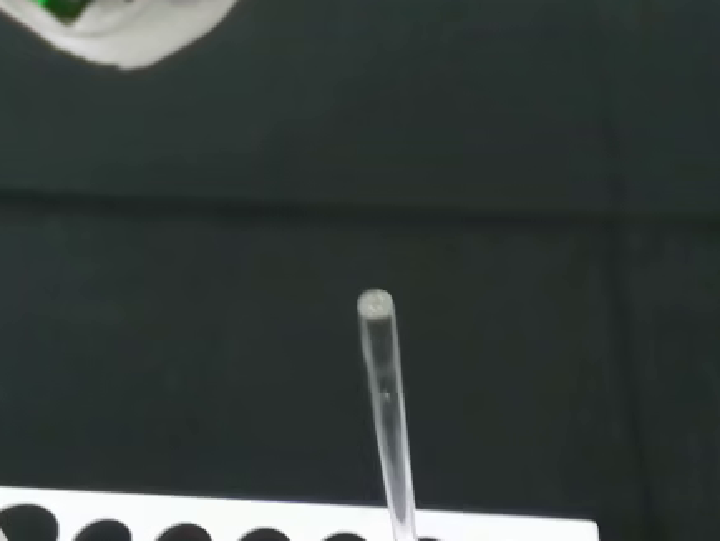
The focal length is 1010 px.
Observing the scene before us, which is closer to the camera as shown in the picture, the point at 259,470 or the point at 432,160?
the point at 259,470

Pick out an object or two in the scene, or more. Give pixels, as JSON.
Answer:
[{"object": "glass rod", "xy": [389, 432]}]

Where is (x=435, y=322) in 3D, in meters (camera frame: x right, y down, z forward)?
(0.040, 0.027, 0.529)

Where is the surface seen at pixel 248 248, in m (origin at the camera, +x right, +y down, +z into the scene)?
(-0.063, -0.013, 0.569)

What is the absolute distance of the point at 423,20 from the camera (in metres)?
0.71

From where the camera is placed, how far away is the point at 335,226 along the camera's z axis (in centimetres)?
57.8

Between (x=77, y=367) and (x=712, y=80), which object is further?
(x=712, y=80)

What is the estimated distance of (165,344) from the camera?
524 millimetres

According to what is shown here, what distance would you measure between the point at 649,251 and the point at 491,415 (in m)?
0.14

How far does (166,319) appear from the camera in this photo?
21.08 inches

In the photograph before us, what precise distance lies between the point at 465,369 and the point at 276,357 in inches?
3.80

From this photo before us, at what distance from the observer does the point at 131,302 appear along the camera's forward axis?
54.4 cm

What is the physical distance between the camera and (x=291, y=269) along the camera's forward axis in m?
0.56

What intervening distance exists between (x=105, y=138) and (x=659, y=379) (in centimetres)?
36.0

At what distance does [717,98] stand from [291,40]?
279 mm

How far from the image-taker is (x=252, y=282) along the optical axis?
551mm

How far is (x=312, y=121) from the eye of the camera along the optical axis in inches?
25.21
